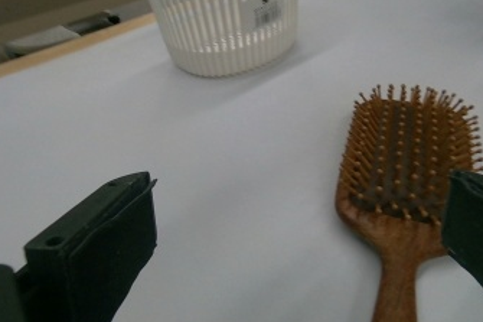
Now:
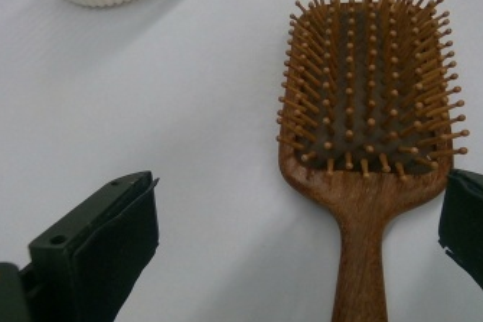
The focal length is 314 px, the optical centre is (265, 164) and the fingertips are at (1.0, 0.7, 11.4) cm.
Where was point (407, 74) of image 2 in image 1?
[444, 149]
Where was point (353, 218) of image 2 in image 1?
[394, 251]
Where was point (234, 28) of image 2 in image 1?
[307, 105]
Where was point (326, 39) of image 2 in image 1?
[383, 118]
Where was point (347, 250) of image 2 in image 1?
[387, 275]
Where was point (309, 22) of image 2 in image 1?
[370, 106]
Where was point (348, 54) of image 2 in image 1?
[399, 129]
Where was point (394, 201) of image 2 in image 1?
[428, 244]
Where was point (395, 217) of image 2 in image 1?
[429, 259]
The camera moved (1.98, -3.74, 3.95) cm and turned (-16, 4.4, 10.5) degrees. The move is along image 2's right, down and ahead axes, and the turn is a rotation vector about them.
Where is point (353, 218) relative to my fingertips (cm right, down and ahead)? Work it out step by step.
Match in image 1: (394, 251)
Lens distortion: small
Without the rotation = (394, 251) rotated by (16, -4.4, -10.5) degrees = (369, 139)
Shift in y = 139 - 218 = -79 px
Pixels from centre = 139 - 164 = -25 px
Depth = (focal length * move down - pixels from centre * move ahead) / shift = (314 * (-3.74) - (-25) * 3.95) / (-79) = (-1174.36 - (-98.75)) / (-79) = -1075.61 / (-79) = 13.6 cm
Right of the camera = (x - centre x) * depth / focal length = (353 - 265) * 13.6 / 314 = 3.8 cm
Down from the camera = (y - centre y) * depth / focal length = (218 - 164) * 13.6 / 314 = 2.3 cm
From the fingertips = (right, down, depth) - fingertips = (3.8, 2.3, 13.6) - (1.0, 0.7, 11.4) = (2.8, 1.6, 2.2) cm
Between the fingers? no
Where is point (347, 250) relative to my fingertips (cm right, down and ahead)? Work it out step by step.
Match in image 1: (387, 275)
Lens distortion: small
Without the rotation = (387, 275) rotated by (16, -4.4, -10.5) degrees = (364, 162)
Shift in y = 162 - 250 = -88 px
Pixels from centre = 162 - 164 = -2 px
Depth = (focal length * move down - pixels from centre * move ahead) / shift = (314 * (-3.74) - (-2) * 3.95) / (-88) = (-1174.36 - (-7.9)) / (-88) = -1166.46 / (-88) = 13.3 cm
Right of the camera = (x - centre x) * depth / focal length = (347 - 265) * 13.3 / 314 = 3.5 cm
Down from the camera = (y - centre y) * depth / focal length = (250 - 164) * 13.3 / 314 = 3.6 cm
From the fingertips = (right, down, depth) - fingertips = (3.5, 3.6, 13.3) - (1.0, 0.7, 11.4) = (2.5, 2.9, 1.9) cm
Between the fingers? no
